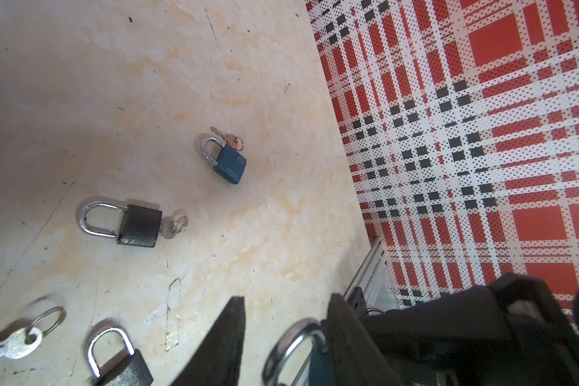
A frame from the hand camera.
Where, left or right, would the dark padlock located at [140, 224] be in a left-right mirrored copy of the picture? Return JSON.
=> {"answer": "right"}
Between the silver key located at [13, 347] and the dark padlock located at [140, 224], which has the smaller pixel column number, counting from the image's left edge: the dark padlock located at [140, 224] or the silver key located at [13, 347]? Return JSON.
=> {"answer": "the silver key"}
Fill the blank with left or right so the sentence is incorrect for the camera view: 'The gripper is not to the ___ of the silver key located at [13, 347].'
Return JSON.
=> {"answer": "right"}
